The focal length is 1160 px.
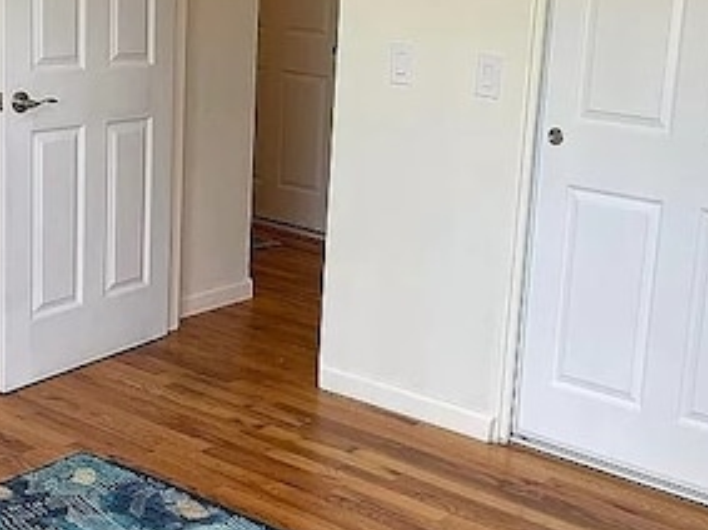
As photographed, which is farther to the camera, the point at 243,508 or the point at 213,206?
the point at 213,206

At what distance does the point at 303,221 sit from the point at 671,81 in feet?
9.89

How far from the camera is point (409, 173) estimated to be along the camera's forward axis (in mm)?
3384

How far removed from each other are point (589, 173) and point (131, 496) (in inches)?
56.6

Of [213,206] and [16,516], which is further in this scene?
[213,206]

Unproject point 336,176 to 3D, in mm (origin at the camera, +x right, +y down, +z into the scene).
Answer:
(-53, -274, 3543)

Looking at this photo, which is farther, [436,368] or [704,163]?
[436,368]

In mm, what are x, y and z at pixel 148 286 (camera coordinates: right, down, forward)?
(-698, 69, 3990)

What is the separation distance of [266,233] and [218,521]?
2.92 m

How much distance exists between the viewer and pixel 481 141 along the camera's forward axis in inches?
126

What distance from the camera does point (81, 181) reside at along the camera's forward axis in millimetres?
3615

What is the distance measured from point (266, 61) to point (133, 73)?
6.64 feet

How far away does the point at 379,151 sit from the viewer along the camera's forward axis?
3432mm

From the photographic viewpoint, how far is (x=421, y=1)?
324 cm

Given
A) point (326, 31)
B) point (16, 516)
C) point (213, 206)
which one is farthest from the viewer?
point (326, 31)

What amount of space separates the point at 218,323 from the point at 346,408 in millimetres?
911

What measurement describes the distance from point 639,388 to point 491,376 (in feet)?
1.44

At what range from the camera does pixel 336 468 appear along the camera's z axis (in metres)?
3.15

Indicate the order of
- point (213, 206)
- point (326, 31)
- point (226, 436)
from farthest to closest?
1. point (326, 31)
2. point (213, 206)
3. point (226, 436)

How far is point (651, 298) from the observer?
9.95 feet

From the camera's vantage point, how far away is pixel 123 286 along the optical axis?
388 centimetres

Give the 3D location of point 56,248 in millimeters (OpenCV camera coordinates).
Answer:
(-912, -53, 3595)

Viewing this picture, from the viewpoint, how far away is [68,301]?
145 inches
